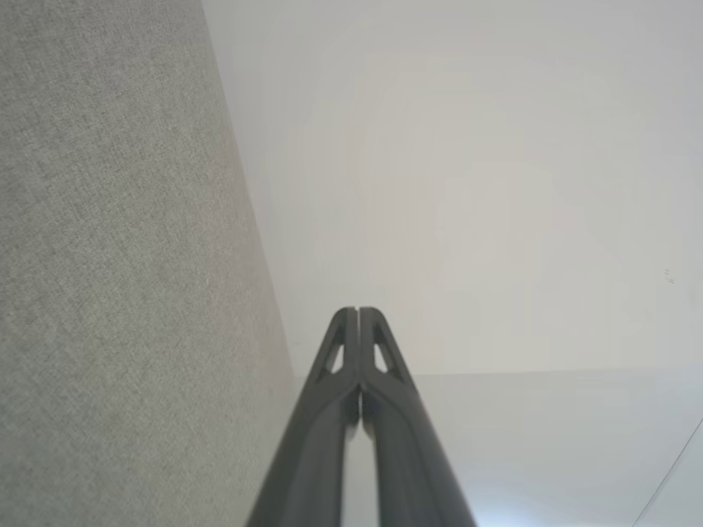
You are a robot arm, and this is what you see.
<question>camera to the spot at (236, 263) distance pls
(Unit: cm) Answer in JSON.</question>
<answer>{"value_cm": 35.1}</answer>
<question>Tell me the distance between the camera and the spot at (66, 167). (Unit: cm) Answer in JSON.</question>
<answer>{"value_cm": 16.9}</answer>
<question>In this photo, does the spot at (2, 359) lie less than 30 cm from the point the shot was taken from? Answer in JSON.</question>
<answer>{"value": true}</answer>
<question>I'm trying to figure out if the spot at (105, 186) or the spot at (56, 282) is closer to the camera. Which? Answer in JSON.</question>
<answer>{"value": "spot at (56, 282)"}</answer>
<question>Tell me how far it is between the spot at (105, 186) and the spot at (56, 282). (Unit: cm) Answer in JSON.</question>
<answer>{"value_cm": 5.3}</answer>
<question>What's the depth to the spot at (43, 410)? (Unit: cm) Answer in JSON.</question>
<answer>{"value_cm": 15.4}</answer>
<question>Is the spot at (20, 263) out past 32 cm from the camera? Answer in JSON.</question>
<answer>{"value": false}</answer>
